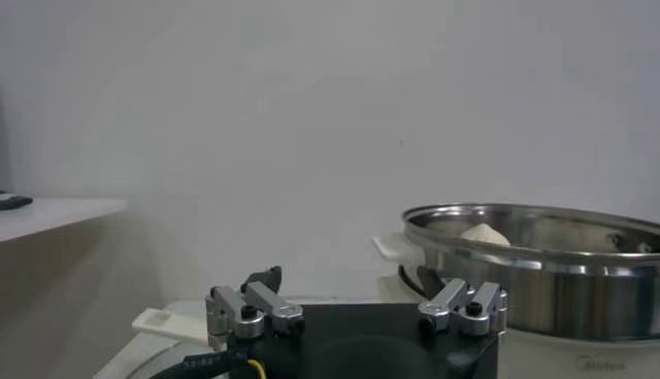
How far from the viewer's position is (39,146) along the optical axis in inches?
26.08

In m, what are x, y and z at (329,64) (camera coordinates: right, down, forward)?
(-0.007, -0.245, 0.646)

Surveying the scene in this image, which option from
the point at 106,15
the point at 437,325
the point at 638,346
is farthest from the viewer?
the point at 106,15

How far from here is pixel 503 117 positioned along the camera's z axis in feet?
2.179

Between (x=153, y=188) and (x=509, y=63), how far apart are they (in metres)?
0.744

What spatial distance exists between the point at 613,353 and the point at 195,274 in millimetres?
670

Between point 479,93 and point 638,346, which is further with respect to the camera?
point 479,93

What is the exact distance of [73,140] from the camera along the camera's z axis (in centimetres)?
66.1

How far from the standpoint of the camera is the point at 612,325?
0.267 metres

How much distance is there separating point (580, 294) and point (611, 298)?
0.072ft

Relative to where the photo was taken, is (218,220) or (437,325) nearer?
(437,325)

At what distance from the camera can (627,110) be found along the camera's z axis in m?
0.664

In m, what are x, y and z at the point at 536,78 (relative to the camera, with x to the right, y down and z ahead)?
(0.397, -0.222, 0.655)

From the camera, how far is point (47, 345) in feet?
2.339

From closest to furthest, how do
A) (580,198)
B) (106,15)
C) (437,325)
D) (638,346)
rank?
(437,325)
(638,346)
(106,15)
(580,198)

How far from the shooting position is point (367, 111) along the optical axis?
659 millimetres

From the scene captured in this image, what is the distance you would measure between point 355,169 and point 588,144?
1.546ft

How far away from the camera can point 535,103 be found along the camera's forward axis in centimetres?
66.1

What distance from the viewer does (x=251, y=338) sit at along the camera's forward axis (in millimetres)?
158

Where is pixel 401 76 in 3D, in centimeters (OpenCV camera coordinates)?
(13.2, -22.3, 65.1)

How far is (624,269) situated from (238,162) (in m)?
0.594

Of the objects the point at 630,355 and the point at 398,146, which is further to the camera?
the point at 398,146

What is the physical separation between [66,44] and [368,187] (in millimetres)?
640
